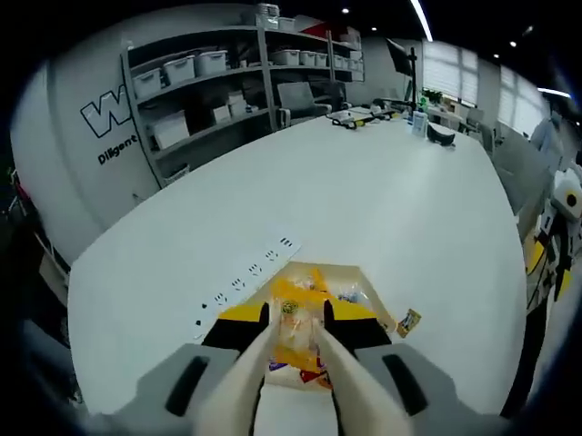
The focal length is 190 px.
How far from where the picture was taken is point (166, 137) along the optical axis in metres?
1.381

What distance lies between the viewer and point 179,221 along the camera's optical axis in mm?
468

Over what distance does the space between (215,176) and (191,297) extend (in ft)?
1.529

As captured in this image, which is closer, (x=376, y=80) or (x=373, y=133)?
(x=373, y=133)

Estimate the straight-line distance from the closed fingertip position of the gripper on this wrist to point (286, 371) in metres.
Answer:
0.167

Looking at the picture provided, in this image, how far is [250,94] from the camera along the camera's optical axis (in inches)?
86.57

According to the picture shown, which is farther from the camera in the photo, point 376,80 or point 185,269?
point 376,80

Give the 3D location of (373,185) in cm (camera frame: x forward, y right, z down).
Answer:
(50.2, 22.0, -8.9)

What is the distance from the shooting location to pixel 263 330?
7.7 cm

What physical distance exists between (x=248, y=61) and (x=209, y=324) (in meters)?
2.916

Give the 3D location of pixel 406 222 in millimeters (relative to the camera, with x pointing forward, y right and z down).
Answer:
(384, 255, 11)

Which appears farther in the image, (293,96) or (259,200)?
(293,96)

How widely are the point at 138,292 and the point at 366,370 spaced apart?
0.462 metres

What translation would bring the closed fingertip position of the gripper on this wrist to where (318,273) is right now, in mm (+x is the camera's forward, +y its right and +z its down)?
(168, 40, 38)

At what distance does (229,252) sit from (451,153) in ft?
3.399

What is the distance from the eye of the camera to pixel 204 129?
5.301 ft

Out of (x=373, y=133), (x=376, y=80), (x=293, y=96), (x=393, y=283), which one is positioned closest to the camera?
(x=393, y=283)

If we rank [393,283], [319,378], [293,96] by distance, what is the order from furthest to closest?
[293,96], [393,283], [319,378]

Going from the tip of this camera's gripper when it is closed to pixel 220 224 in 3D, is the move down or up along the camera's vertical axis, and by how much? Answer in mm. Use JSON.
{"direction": "up", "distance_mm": 33}

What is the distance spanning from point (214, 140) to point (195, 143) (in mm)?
268

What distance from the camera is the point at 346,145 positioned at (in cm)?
74.2

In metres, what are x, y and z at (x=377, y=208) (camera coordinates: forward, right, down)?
(0.428, 0.198, -0.021)

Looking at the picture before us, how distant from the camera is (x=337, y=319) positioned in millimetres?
79

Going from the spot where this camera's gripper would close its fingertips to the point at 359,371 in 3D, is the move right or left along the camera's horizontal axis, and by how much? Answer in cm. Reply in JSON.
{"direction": "right", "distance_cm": 2.3}

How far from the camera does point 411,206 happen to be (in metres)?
0.421

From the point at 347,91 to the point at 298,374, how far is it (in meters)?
3.124

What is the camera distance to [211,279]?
0.324 meters
